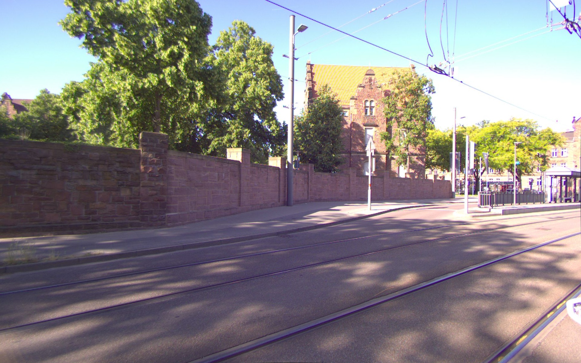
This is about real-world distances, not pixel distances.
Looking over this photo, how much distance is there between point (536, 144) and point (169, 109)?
57255 millimetres

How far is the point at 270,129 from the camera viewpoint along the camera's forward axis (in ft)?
114

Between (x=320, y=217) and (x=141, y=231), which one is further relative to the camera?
(x=320, y=217)

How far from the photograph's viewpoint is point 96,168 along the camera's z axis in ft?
27.0

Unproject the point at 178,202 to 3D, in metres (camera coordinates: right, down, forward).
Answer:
(-3.71, 0.59, 9.64)

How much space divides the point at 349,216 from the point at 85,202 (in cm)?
965

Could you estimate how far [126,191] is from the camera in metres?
8.60

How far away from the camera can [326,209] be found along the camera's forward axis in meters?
15.1

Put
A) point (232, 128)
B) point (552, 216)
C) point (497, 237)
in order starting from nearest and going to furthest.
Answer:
point (497, 237), point (552, 216), point (232, 128)

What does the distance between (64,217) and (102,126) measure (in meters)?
8.70

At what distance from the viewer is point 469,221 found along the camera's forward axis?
1251 cm

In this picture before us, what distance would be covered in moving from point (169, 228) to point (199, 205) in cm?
209

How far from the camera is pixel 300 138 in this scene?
86.1 ft

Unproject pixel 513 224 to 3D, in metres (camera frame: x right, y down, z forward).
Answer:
(8.70, 1.55, 11.76)

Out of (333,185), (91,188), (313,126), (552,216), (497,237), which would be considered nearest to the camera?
(91,188)

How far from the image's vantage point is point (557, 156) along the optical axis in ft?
261

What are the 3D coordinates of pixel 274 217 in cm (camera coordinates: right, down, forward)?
(-72, 124, 1149)

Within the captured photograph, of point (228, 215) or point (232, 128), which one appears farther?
point (232, 128)

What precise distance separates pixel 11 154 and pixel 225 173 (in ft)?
20.7

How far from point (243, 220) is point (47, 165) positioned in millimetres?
5668

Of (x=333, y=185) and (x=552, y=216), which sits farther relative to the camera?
(x=333, y=185)

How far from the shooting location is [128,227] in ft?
28.0

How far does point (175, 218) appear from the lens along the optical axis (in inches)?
371
